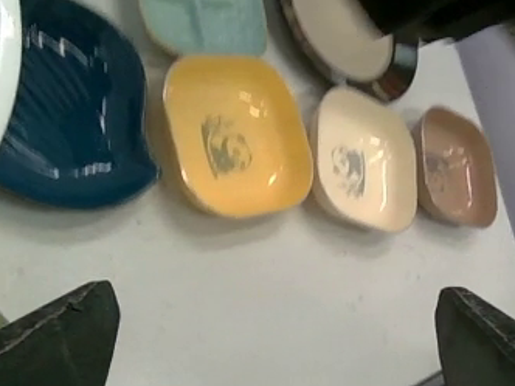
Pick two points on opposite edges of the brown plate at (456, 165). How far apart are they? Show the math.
Actual span ≈ 14.3 cm
Opposite edges: (451, 110), (460, 225)
Span in the image = √((460 - 451)² + (225 - 110)²) = 115 px
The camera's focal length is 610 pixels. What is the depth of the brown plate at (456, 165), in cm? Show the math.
Distance from the camera = focal length × actual span / span in the image = 610 × 14.3 / 115 = 75.9 cm
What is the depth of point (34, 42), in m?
0.438
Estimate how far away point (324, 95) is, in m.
0.619
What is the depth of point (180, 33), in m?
0.534
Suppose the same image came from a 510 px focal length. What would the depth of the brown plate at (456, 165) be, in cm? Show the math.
Distance from the camera = focal length × actual span / span in the image = 510 × 14.3 / 115 = 63.4 cm
